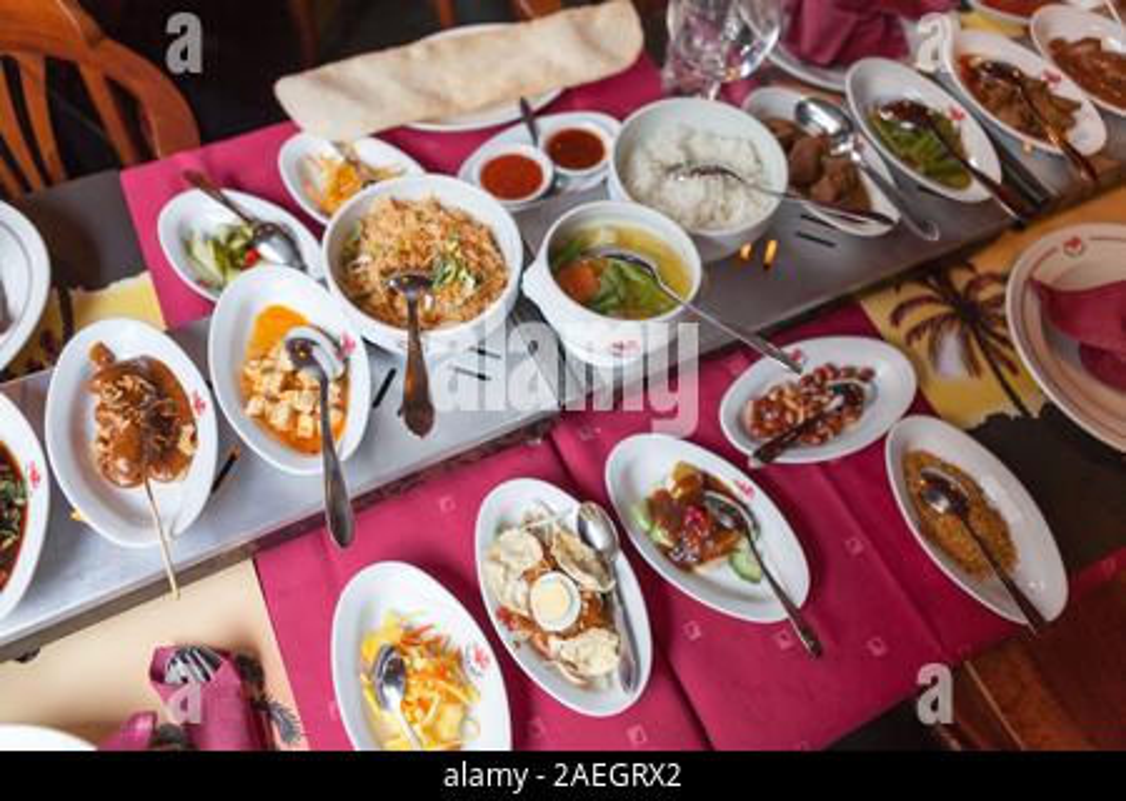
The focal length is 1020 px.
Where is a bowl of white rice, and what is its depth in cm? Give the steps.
Position in the image: (701, 193)
Edges: (621, 128), (776, 211)
Size in pixels = √((776 - 621)² + (211 - 128)²) = 176 px
True size ≈ 16.6 cm
Distance from the camera = focal length × true size / size in pixels = 1020 × 16.6 / 176 = 96.2 cm
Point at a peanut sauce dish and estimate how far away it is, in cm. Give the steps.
Position in the image: (131, 431)
Edges: (111, 321), (153, 544)
Size in pixels = √((153 - 111)² + (544 - 321)²) = 227 px
True size ≈ 18.0 cm
Distance from the camera = focal length × true size / size in pixels = 1020 × 18.0 / 227 = 80.9 cm
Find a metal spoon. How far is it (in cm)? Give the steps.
Position in the image: (781, 193)
Edges: (674, 166), (894, 224)
Size in pixels = √((894 - 674)² + (224 - 166)²) = 228 px
True size ≈ 21.2 cm
Distance from the camera = focal length × true size / size in pixels = 1020 × 21.2 / 228 = 94.8 cm
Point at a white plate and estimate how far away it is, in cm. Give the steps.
Position in the image: (526, 657)
Edges: (501, 484), (616, 712)
Size in pixels = √((616 - 501)² + (712 - 484)²) = 255 px
True size ≈ 20.9 cm
Distance from the camera = focal length × true size / size in pixels = 1020 × 20.9 / 255 = 83.6 cm
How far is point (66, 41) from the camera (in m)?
0.971
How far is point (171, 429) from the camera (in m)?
0.819
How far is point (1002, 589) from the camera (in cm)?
86.6
